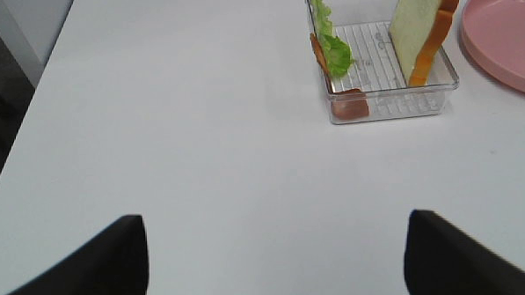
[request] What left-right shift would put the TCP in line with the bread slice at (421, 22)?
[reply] 0.162 metres right
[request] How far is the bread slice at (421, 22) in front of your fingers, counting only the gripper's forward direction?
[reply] approximately 0.371 metres
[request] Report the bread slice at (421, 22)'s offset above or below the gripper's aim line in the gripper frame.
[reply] 0.013 metres up
